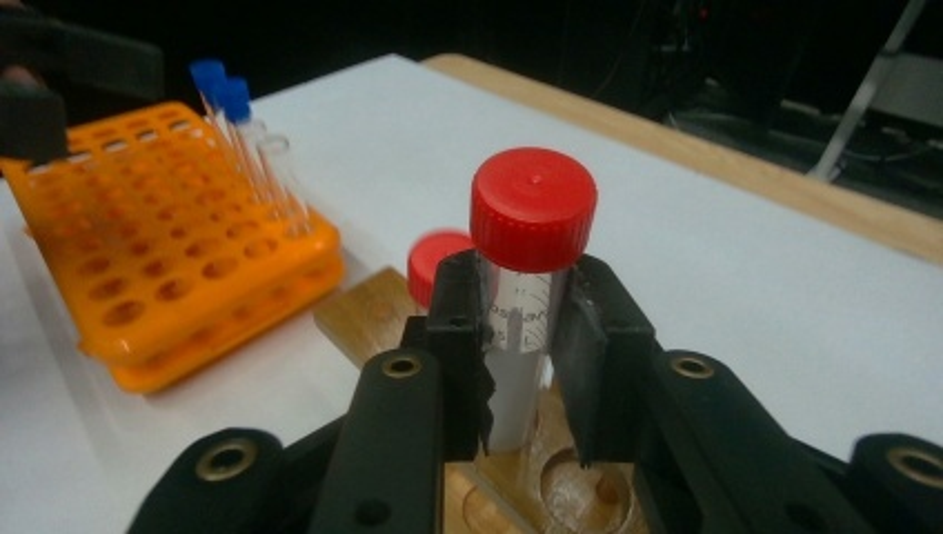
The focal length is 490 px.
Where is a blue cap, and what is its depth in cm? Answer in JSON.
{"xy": [207, 72], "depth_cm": 25.0}
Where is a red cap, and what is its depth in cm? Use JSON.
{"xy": [532, 185], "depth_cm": 6.8}
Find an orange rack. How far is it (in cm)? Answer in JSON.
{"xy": [181, 270], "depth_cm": 24.2}
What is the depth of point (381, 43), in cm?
133.3
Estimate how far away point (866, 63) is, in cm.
170.0
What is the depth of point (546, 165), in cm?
7.2
